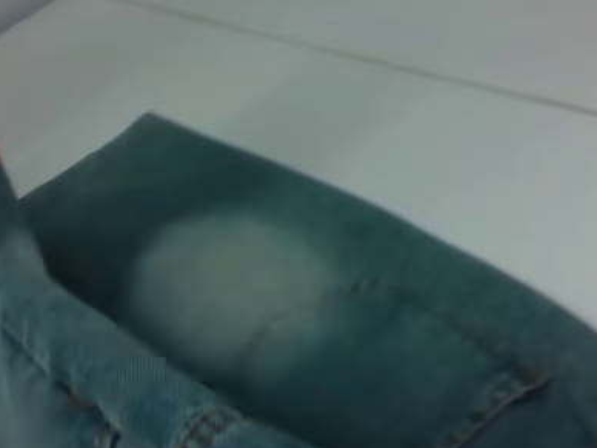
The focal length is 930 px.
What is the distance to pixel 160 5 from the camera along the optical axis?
2.685ft

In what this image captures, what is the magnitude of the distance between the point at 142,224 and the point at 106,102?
0.174 m

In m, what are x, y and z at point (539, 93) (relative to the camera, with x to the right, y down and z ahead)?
(0.140, -0.076, 0.549)

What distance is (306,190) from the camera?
0.532 m

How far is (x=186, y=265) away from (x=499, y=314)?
188 millimetres

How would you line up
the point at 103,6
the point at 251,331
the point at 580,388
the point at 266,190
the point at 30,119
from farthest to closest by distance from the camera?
the point at 103,6, the point at 30,119, the point at 266,190, the point at 251,331, the point at 580,388

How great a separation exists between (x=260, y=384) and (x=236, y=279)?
0.268 ft

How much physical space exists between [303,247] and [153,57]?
1.022ft

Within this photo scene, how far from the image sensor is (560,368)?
385 mm

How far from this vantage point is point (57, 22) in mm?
861

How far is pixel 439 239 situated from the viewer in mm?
468

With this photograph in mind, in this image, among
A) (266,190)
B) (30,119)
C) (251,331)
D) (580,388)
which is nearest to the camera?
(580,388)

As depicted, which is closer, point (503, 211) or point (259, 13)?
point (503, 211)

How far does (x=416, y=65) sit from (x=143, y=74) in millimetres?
228

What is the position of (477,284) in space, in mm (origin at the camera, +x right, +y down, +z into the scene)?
(83, 28, 434)

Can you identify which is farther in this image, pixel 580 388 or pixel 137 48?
pixel 137 48

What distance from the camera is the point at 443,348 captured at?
41.1 centimetres

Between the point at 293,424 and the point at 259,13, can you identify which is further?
the point at 259,13

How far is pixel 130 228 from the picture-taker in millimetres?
572

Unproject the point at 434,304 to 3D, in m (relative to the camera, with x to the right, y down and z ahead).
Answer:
(0.063, 0.037, 0.433)

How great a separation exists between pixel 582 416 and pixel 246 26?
46.0 centimetres

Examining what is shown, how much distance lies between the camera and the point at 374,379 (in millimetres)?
410

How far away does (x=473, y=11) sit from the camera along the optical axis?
644 millimetres
